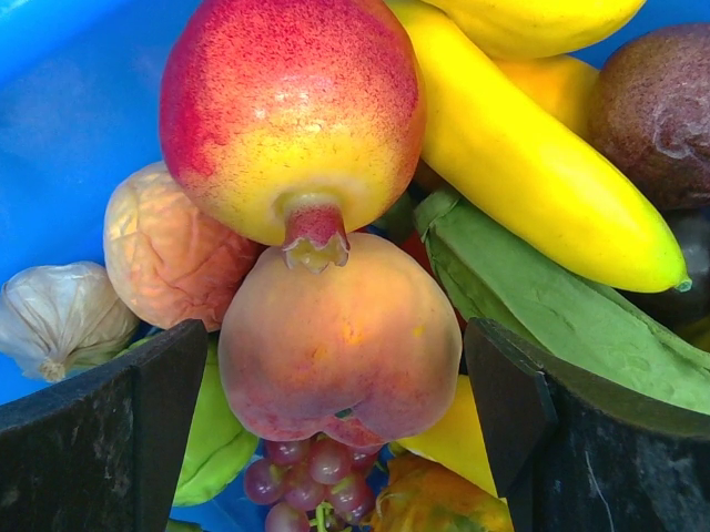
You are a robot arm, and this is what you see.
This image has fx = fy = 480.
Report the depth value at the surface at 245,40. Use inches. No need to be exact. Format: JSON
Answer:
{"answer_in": 4}
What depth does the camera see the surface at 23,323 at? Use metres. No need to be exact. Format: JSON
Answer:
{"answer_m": 0.17}
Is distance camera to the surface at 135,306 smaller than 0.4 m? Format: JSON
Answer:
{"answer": true}
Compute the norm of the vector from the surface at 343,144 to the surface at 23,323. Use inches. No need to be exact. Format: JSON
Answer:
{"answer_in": 5}
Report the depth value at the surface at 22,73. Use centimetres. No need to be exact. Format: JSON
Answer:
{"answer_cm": 10}
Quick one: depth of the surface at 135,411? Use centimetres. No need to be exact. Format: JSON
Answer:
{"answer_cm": 10}
